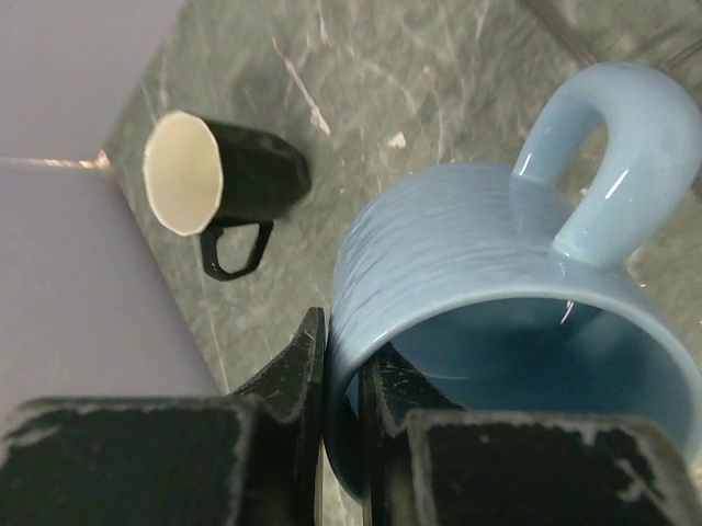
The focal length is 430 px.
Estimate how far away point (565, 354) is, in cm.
15.0
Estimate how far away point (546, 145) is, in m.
0.122
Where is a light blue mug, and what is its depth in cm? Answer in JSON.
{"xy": [500, 289], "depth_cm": 8.8}
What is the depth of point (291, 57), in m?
0.370
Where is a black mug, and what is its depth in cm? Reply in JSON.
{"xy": [255, 163], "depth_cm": 30.4}
